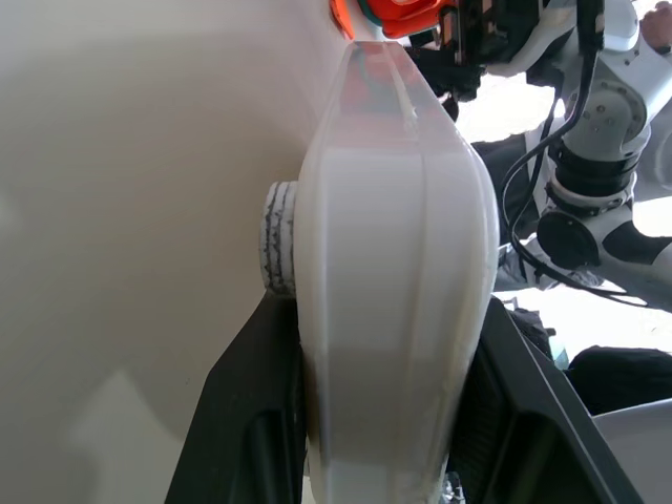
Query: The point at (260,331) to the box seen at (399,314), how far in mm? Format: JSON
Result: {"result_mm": 23}
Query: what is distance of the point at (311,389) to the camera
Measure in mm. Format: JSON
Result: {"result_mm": 65}
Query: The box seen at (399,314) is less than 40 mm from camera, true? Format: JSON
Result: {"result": false}
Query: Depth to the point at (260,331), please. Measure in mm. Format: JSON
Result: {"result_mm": 67}
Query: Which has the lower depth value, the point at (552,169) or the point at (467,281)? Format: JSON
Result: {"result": "point at (467,281)"}
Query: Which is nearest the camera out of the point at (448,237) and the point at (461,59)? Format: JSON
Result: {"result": "point at (448,237)"}
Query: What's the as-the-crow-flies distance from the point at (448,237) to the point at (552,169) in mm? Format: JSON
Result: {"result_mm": 327}
